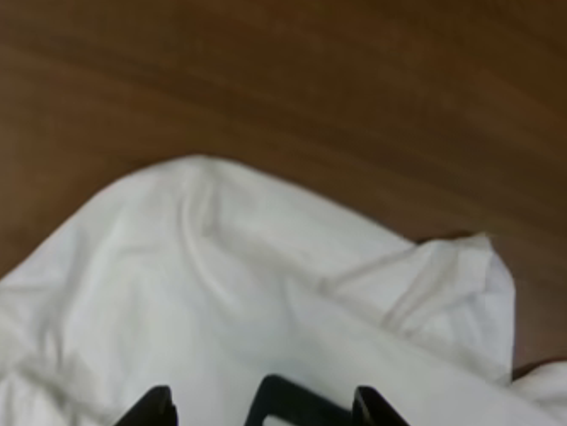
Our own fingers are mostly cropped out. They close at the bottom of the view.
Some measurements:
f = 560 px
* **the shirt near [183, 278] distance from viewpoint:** 27.0 cm.
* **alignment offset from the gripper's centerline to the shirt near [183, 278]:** Left: 4.1 cm, then down: 7.3 cm.
